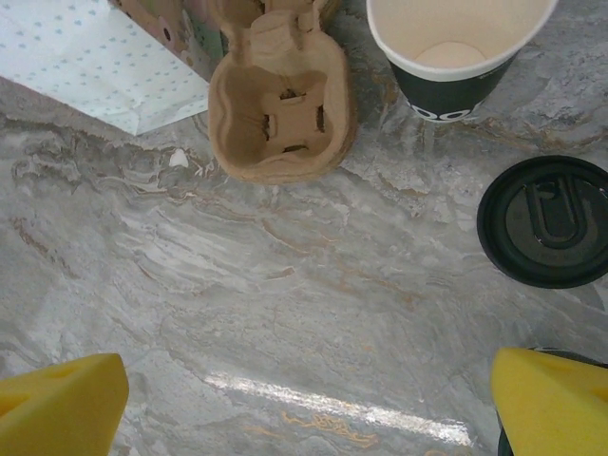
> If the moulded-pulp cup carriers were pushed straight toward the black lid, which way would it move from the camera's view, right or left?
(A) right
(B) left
A
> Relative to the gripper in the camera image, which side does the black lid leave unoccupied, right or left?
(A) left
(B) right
A
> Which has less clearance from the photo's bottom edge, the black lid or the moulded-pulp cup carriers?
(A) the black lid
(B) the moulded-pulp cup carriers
A
